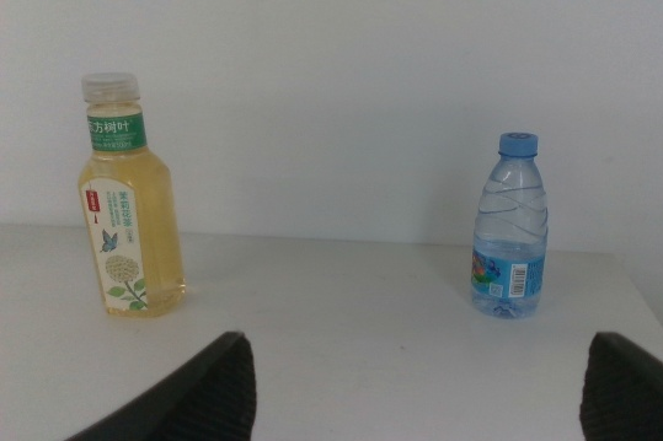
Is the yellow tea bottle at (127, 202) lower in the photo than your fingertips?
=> no
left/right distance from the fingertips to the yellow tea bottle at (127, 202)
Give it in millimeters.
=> left 220 mm
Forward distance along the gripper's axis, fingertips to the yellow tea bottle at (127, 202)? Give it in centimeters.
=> 32.2 cm
